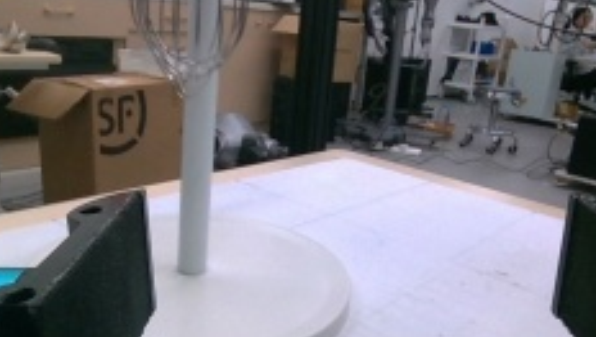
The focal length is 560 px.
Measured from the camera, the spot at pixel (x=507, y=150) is 3.78 metres away.
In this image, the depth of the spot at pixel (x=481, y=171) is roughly 3.24 metres.
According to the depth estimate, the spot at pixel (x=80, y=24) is 2.60 metres from the camera.
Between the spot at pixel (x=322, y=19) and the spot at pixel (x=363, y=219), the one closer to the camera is the spot at pixel (x=363, y=219).
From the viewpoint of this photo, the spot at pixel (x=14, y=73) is 2.22 metres away.
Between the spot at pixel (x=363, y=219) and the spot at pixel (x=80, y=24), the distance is 2.44 metres.
